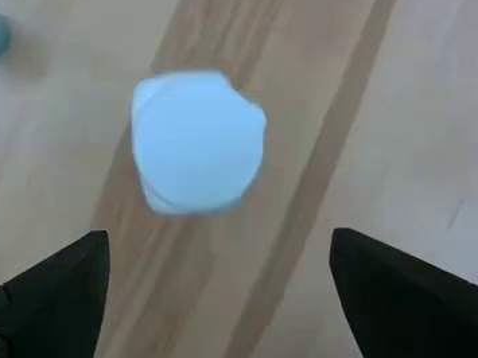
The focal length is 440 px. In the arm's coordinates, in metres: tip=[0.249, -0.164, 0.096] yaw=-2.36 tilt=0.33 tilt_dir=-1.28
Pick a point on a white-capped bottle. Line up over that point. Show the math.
White-capped bottle: at (197, 141)
Where the gripper would land: (167, 200)
Offset right in the image ≈ -0.002 m
Offset up in the image ≈ 0.027 m
Image right, in the arm's axes = (cos(yaw), sin(yaw)) = (cos(-2.36), sin(-2.36)) = (-0.710, -0.704)
Image up, in the arm's axes = (-sin(yaw), cos(yaw)) = (0.704, -0.710)
Move = offset right · image right + offset up · image up = -0.002 · (-0.710, -0.704) + 0.027 · (0.704, -0.710) = (0.020, -0.018) m
New position = tip + move = (0.249, -0.164) + (0.020, -0.018) = (0.269, -0.182) m
Length of the move = √(0.020² + (-0.018)²) = 0.027 m
Lined up to begin with (within 0.02 m)? 0.027 ≥ 0.02, so no
